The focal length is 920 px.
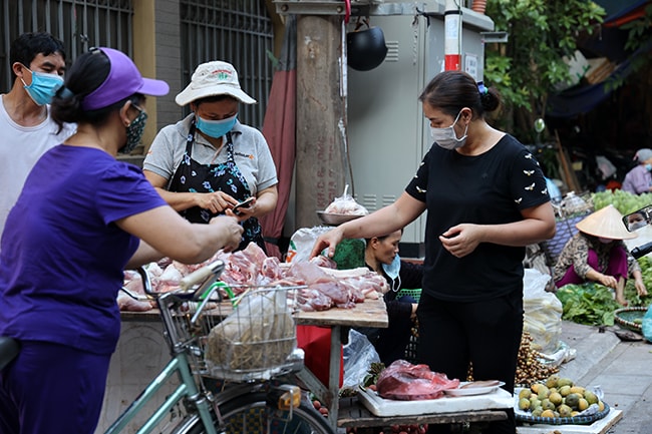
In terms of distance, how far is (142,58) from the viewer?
8320mm

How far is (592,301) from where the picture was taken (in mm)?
8805

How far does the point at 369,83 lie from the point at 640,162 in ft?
26.7

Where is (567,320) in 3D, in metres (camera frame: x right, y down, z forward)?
(2.32, 0.99, 8.88)

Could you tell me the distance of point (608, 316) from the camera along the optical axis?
8.71 metres

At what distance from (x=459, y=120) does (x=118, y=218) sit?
185 cm

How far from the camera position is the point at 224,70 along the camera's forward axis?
4.83 metres

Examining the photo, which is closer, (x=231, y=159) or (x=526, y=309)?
(x=231, y=159)

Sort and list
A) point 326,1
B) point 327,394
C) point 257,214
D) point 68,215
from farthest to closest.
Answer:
point 326,1, point 257,214, point 327,394, point 68,215

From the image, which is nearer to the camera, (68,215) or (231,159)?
(68,215)

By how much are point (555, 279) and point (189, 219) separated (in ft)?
17.4

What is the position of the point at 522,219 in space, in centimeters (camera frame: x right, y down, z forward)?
(90, 1, 426)

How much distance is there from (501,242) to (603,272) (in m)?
5.19

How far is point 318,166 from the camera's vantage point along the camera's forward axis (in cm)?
777

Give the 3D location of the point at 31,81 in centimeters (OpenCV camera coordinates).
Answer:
(-143, -66, 448)

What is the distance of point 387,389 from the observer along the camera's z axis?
4.35 m

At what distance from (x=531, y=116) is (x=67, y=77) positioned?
51.1ft

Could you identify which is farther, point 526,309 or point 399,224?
point 526,309

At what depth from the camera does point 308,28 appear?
7648 millimetres

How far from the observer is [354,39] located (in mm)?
8195

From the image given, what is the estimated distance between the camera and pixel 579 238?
8.80 m

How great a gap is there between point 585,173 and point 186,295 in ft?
58.5

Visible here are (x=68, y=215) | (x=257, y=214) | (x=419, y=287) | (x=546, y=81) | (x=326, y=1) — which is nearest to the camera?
(x=68, y=215)
